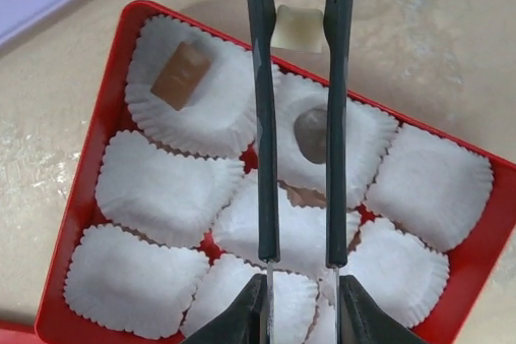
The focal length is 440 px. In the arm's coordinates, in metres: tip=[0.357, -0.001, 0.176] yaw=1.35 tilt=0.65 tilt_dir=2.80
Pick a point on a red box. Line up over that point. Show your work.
Red box: pixel (69, 332)
Spot straight below the gripper: (287, 206)
Offset right in the picture ≈ -0.138 m
Offset up in the picture ≈ -0.071 m
Picture right, in the arm's axes = (cos(yaw), sin(yaw)) = (cos(1.35), sin(1.35)) = (0.219, 0.976)
Picture up, in the arm's axes = (-sin(yaw), cos(yaw)) = (-0.976, 0.219)
Move = offset right * picture right + offset up * picture up = -0.138 * (0.219, 0.976) + (-0.071) * (-0.976, 0.219) = (0.039, -0.150) m
Target = tip + move = (0.357, -0.001) + (0.039, -0.150) = (0.396, -0.151) m
Distance to move = sqrt(0.039^2 + (-0.150)^2) = 0.155 m
Lined up before moving (within 0.02 m)? 0.155 >= 0.02, so no
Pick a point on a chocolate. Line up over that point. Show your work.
Chocolate: pixel (189, 63)
Spot straight below the gripper: (287, 206)
Offset right in the picture ≈ -0.058 m
Offset up in the picture ≈ 0.088 m
Picture right, in the arm's axes = (cos(yaw), sin(yaw)) = (cos(1.35), sin(1.35)) = (0.219, 0.976)
Picture up, in the arm's axes = (-sin(yaw), cos(yaw)) = (-0.976, 0.219)
Move = offset right * picture right + offset up * picture up = -0.058 * (0.219, 0.976) + 0.088 * (-0.976, 0.219) = (-0.099, -0.037) m
Target = tip + move = (0.357, -0.001) + (-0.099, -0.037) = (0.258, -0.038) m
Distance to move = sqrt((-0.099)^2 + (-0.037)^2) = 0.106 m
Lined up before moving (within 0.02 m)? 0.106 >= 0.02, so no
